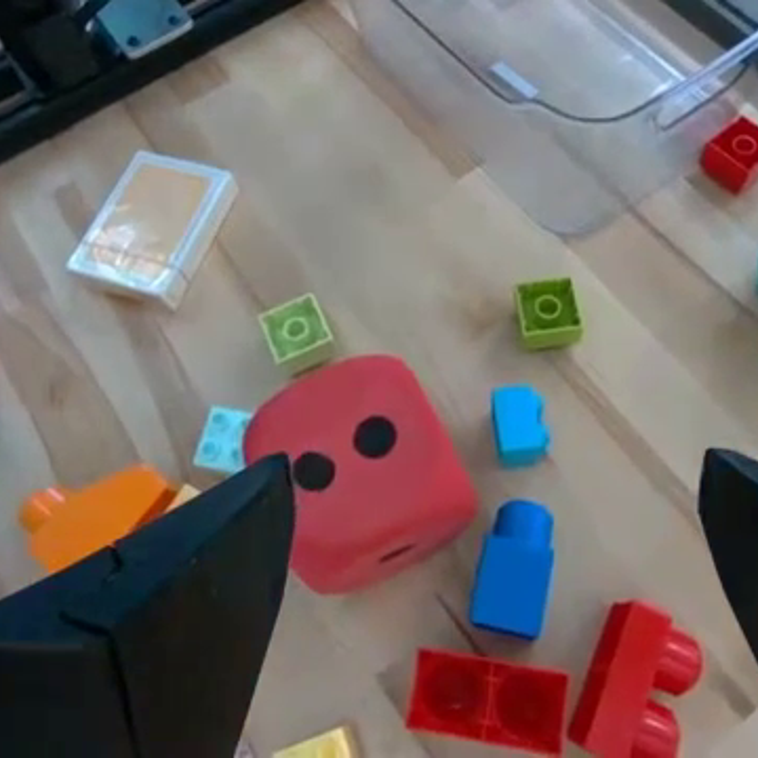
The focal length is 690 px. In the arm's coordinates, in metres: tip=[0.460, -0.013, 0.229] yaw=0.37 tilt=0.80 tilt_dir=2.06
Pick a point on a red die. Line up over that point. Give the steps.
Red die: at (365, 472)
Spot straight below the gripper: (533, 619)
Offset right in the image ~ -0.064 m
Offset up in the image ~ 0.052 m
Image right, in the arm's axes = (cos(yaw), sin(yaw)) = (cos(0.37), sin(0.37)) = (0.932, 0.362)
Image up, in the arm's axes = (-sin(yaw), cos(yaw)) = (-0.362, 0.932)
Move = offset right * image right + offset up * image up = -0.064 * (0.932, 0.362) + 0.052 * (-0.362, 0.932) = (-0.078, 0.025) m
Target = tip + move = (0.460, -0.013) + (-0.078, 0.025) = (0.382, 0.012) m
Distance to move = sqrt((-0.078)**2 + 0.025**2) = 0.082 m
Already lined up (within 0.02 m)? 0.082 >= 0.02, so no
